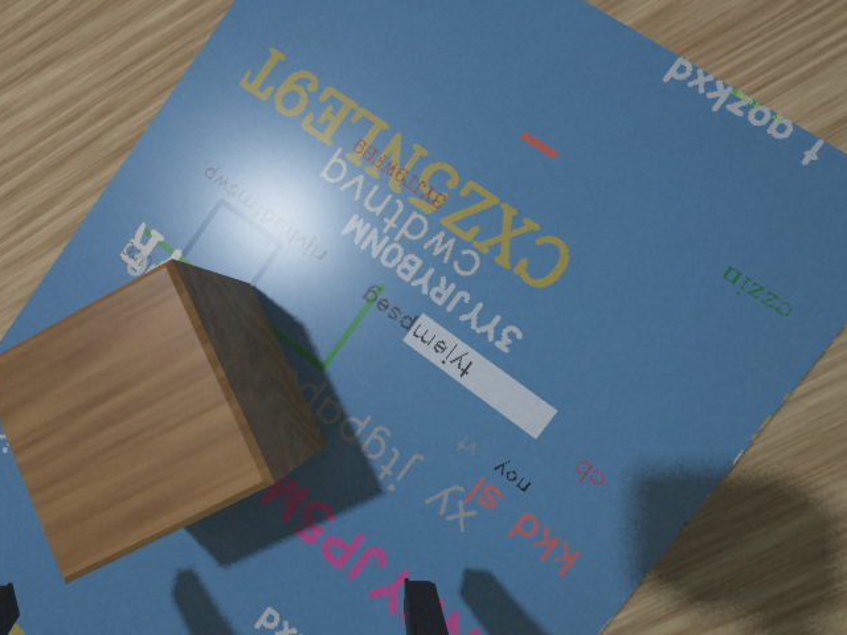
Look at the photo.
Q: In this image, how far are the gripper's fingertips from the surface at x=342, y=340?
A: Approximately 2.5 in
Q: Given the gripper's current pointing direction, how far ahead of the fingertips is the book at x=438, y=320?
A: Approximately 1.9 in
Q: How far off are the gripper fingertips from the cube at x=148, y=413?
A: Approximately 1.4 in
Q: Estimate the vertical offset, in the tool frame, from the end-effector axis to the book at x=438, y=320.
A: 1.5 in up
